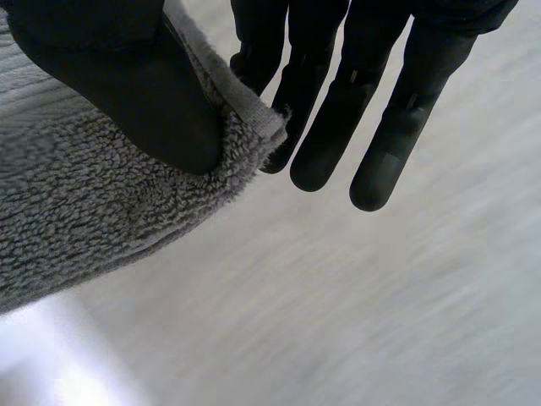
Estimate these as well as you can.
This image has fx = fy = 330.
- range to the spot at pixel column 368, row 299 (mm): 552
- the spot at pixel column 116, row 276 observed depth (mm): 516
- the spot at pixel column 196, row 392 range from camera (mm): 536
